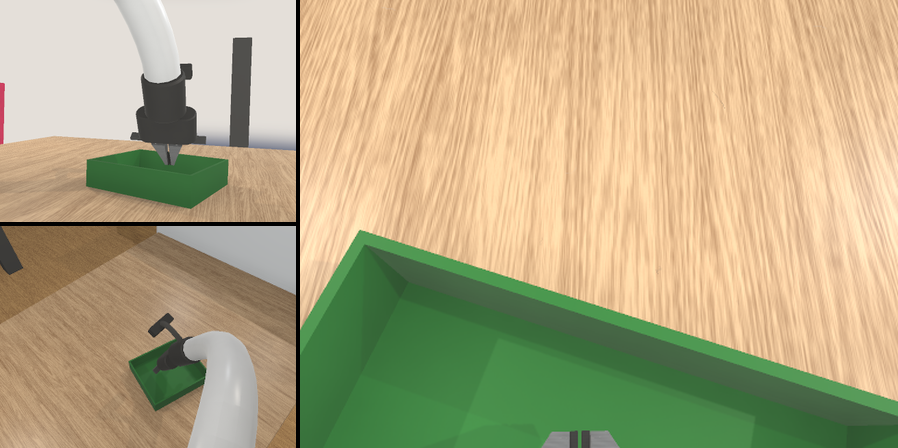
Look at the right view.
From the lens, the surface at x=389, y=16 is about 10 in away.
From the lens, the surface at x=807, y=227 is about 8 in away.
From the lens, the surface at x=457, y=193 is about 8 in away.
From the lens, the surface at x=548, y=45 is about 9 in away.
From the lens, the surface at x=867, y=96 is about 9 in away.
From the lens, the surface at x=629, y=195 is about 8 in away.
